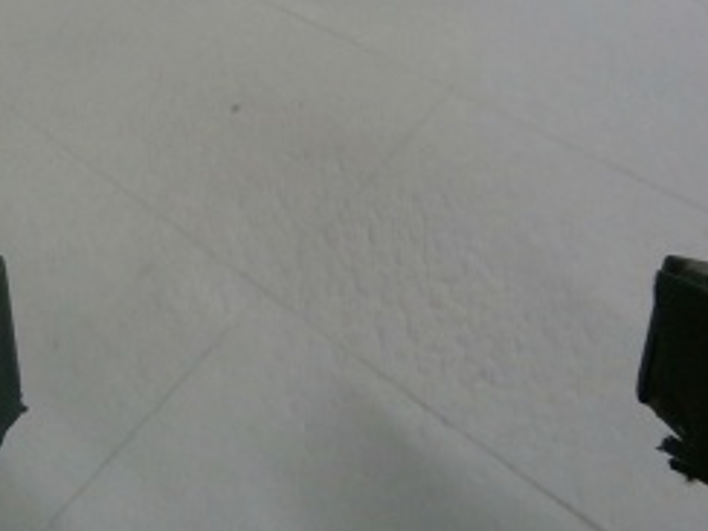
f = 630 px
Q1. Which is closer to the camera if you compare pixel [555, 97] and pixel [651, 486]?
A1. Pixel [651, 486] is nearer the lens.

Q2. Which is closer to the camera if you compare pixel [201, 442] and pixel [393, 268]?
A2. Pixel [201, 442] is nearer the lens.

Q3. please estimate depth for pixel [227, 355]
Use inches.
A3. Estimated at 6.1 inches.

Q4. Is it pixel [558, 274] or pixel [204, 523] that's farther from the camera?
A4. Pixel [558, 274], it's more distant.

